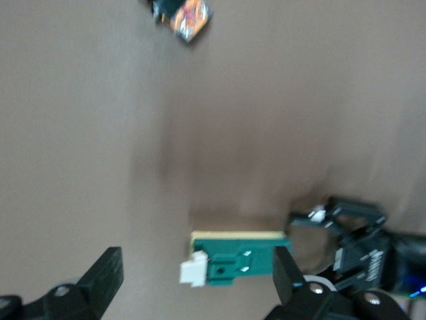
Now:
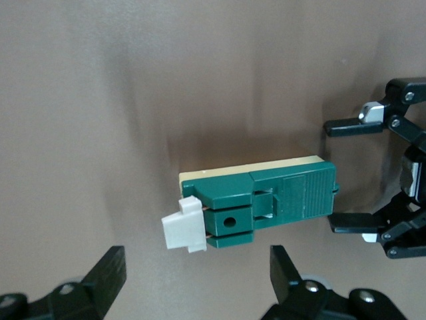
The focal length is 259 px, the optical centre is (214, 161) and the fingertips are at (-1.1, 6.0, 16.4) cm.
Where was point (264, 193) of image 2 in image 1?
[245, 253]
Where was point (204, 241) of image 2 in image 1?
[203, 281]
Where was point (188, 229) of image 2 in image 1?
[195, 272]
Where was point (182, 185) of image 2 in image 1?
[194, 241]
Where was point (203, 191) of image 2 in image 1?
[207, 248]
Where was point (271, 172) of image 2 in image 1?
[251, 241]
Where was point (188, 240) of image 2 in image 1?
[193, 279]
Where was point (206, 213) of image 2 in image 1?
[208, 263]
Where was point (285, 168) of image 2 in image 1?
[260, 239]
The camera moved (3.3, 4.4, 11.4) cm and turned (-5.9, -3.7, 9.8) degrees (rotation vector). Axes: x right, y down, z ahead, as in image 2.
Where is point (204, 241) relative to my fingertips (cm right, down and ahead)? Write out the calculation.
Match in image 1: (203, 281)
Lens distortion: small
Without the rotation = (203, 281) rotated by (5.9, 3.7, -9.8) degrees = (237, 249)
Parallax in x = 237 - 204 = 33 px
Pixels from centre = 237 - 214 = 23 px
Depth = (focal length × move right - pixels from centre × move ahead) / parallax = (259 × 3.3 - 23 × 11.4) / 33 = (854.7 - 262.2) / 33 = 592.5 / 33 = 18.0 cm
Right of the camera = (x - centre x) × depth / focal length = (204 - 214) × 18.0 / 259 = -0.7 cm
Down from the camera = (y - centre y) × depth / focal length = (241 - 161) × 18.0 / 259 = 5.6 cm
From the fingertips = (right, down, depth) - fingertips = (-0.7, 5.6, 18.0) - (-1.1, 6.0, 16.4) = (0.4, -0.4, 1.6) cm
Would the fingertips close on that exact spot? no
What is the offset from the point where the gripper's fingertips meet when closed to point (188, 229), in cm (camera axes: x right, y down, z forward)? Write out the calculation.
Match in image 1: (195, 272)
Lens distortion: small
Without the rotation = (195, 272) rotated by (5.9, 3.7, -9.8) degrees = (228, 242)
Parallax in x = 228 - 188 = 40 px
Pixels from centre = 228 - 214 = 14 px
Depth = (focal length × move right - pixels from centre × move ahead) / parallax = (259 × 3.3 - 14 × 11.4) / 40 = (854.7 - 159.6) / 40 = 695.1 / 40 = 17.4 cm
Right of the camera = (x - centre x) × depth / focal length = (188 - 214) × 17.4 / 259 = -1.7 cm
Down from the camera = (y - centre y) × depth / focal length = (229 - 161) × 17.4 / 259 = 4.6 cm
From the fingertips = (right, down, depth) - fingertips = (-1.7, 4.6, 17.4) - (-1.1, 6.0, 16.4) = (-0.6, -1.4, 1.0) cm
Would the fingertips close on that exact spot? maybe
